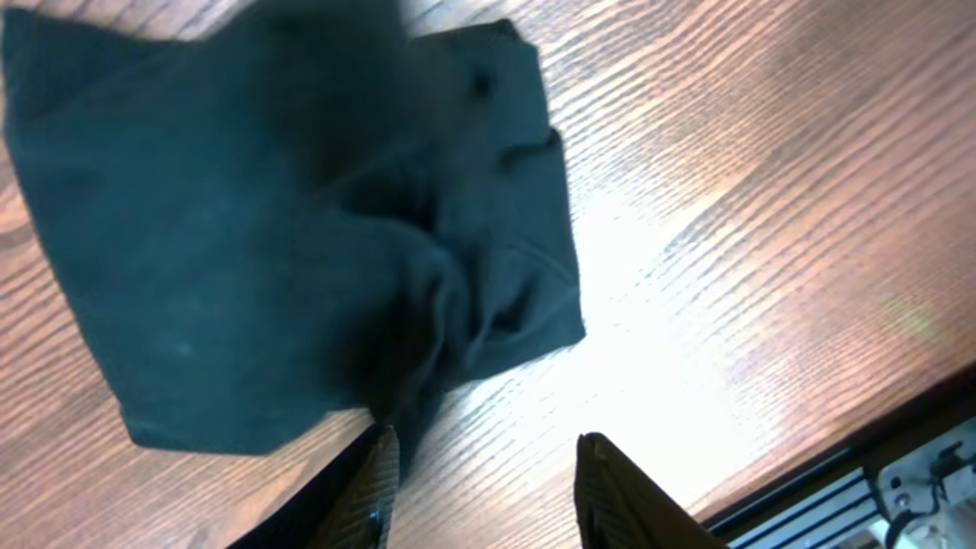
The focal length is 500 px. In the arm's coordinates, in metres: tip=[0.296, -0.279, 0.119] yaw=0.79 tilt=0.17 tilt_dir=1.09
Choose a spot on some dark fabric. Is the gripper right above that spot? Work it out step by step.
Dark fabric: at (293, 173)
Where the gripper would land: (440, 242)
Error right in the image: about -0.055 m
Error up in the image: about 0.030 m
Image right, in the arm's axes = (cos(yaw), sin(yaw)) = (cos(0.79), sin(0.79)) = (0.704, 0.710)
Image up, in the arm's axes = (-sin(yaw), cos(yaw)) = (-0.710, 0.704)
Move = error right * image right + error up * image up = -0.055 * (0.704, 0.710) + 0.030 * (-0.710, 0.704) = (-0.060, -0.018) m
New position = tip + move = (0.296, -0.279) + (-0.060, -0.018) = (0.236, -0.297) m
Distance to move = sqrt((-0.060)^2 + (-0.018)^2) = 0.063 m
Lined up (within 0.02 m)? 0.063 >= 0.02, so no
